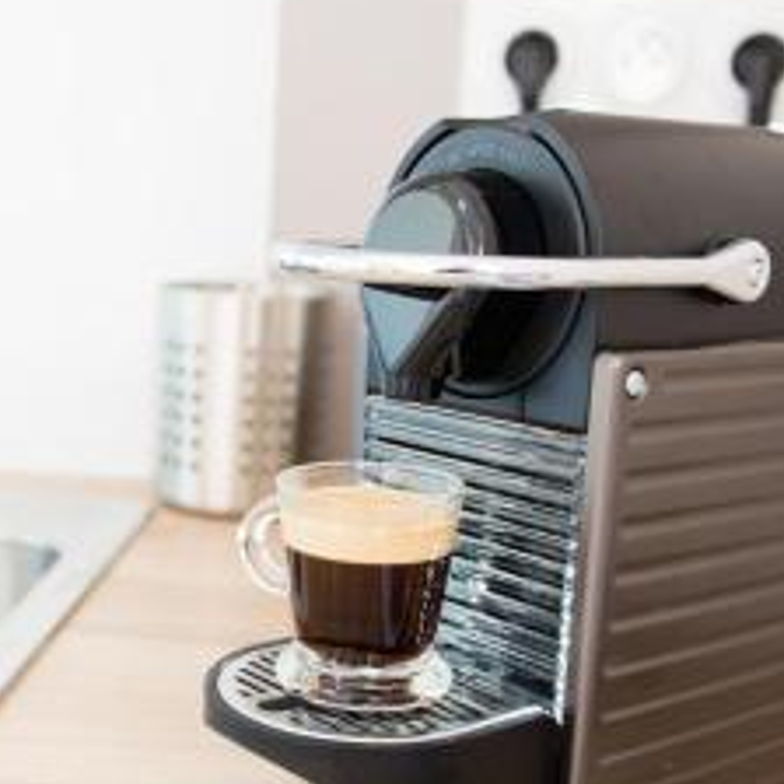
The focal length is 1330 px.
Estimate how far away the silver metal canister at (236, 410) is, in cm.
105.0
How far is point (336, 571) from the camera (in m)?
0.552
